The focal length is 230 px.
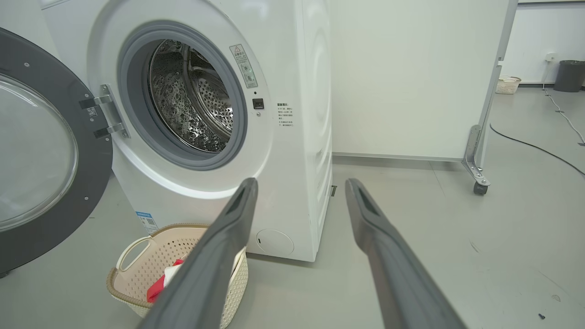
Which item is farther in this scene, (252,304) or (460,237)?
(460,237)

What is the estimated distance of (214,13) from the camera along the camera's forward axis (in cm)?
39.4

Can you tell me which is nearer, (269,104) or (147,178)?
(269,104)

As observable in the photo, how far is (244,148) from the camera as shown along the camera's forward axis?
52.1 cm

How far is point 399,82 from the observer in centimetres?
88.8

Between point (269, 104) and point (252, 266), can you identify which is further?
point (252, 266)

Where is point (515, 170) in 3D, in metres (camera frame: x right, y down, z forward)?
(1.054, -0.025, 1.004)

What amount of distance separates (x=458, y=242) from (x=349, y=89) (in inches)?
27.36

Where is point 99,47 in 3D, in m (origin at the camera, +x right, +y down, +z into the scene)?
(-0.429, -0.288, 0.487)

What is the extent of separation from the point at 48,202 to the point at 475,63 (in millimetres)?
1314

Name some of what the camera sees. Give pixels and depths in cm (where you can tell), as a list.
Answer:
- dark bin (568, 76)
- small basket (507, 84): 226.2 cm

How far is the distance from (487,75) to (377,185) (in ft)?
1.88

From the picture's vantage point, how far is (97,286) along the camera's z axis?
64.6 cm

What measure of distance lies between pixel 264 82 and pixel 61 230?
54.5 cm

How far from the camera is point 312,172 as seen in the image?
54.3cm

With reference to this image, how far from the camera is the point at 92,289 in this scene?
0.64m

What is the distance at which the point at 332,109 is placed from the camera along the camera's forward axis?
39.70 inches

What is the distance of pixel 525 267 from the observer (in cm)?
58.4
